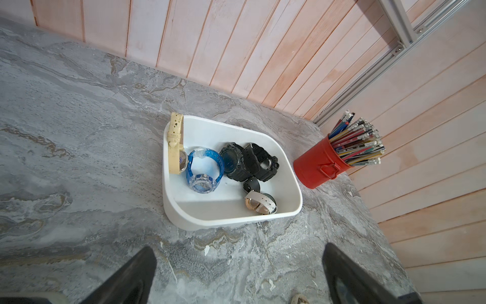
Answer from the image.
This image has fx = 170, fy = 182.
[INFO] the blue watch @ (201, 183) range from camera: 25.5 cm.
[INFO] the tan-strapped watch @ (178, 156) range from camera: 22.7 cm.
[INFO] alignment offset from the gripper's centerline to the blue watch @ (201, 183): Left 5.6 cm / down 6.2 cm.
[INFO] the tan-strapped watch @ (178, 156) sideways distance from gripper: Left 8.1 cm.
